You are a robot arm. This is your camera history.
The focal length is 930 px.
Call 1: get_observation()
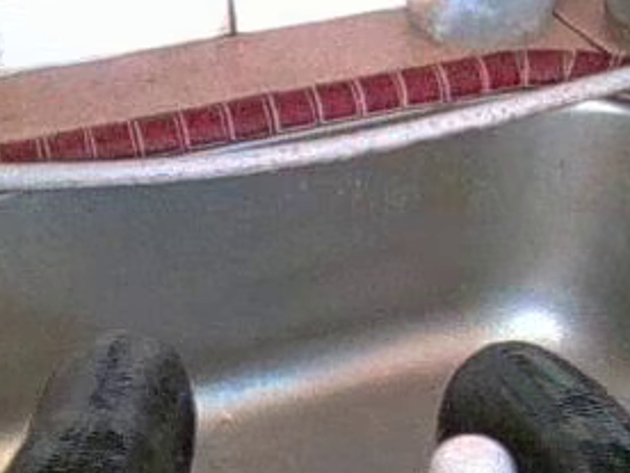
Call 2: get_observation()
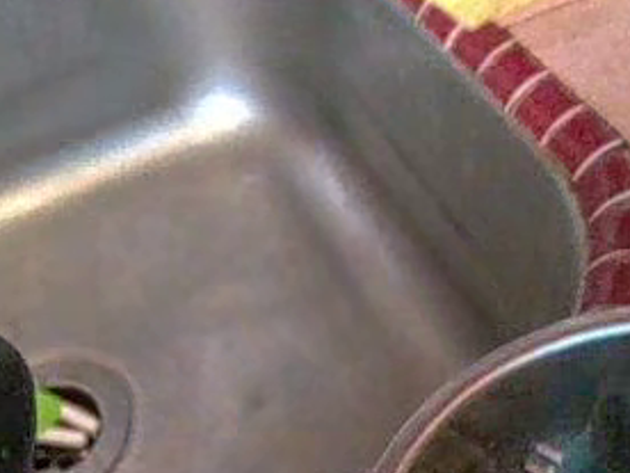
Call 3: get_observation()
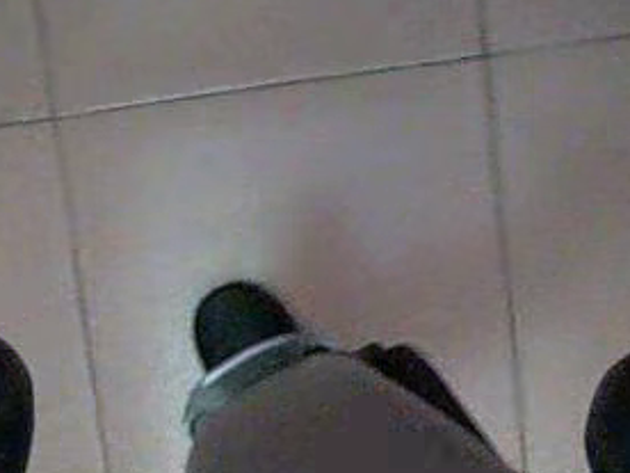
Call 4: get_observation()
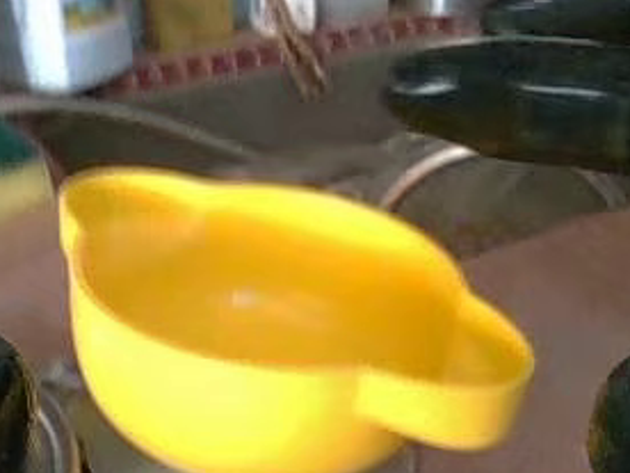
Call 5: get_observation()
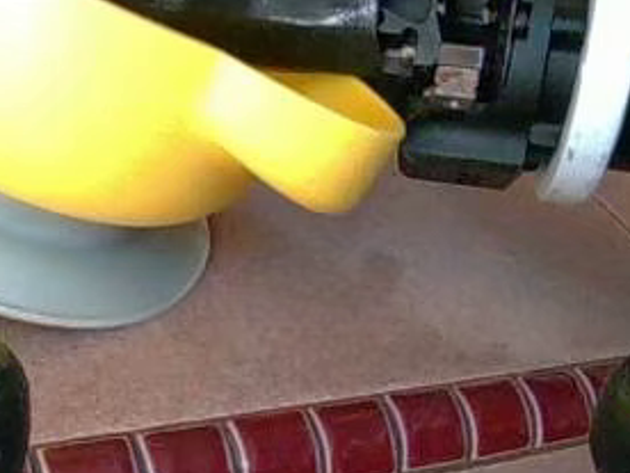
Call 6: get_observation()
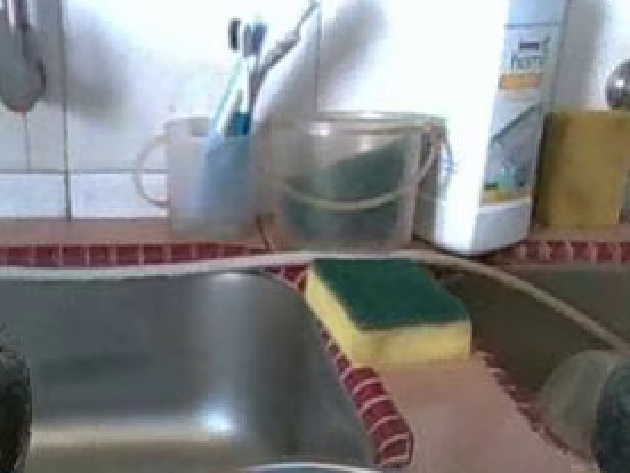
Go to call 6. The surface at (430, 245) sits 68 cm from the camera.
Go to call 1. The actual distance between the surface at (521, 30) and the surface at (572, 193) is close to 7 cm.
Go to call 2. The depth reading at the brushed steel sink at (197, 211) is 49 cm.
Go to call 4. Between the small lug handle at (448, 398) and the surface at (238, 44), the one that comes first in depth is the small lug handle at (448, 398).
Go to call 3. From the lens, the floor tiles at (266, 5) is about 58 cm away.
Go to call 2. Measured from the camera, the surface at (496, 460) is 20 cm away.
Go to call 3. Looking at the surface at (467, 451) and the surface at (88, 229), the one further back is the surface at (88, 229).
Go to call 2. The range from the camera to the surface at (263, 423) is 41 cm.
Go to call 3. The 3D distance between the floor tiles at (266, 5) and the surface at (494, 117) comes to 16 cm.
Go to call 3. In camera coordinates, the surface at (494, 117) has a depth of 59 cm.
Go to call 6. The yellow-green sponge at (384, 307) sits 51 cm from the camera.
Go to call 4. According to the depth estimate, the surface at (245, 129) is 67 cm from the camera.
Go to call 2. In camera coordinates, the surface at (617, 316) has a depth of 20 cm.
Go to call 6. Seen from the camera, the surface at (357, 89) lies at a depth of 71 cm.
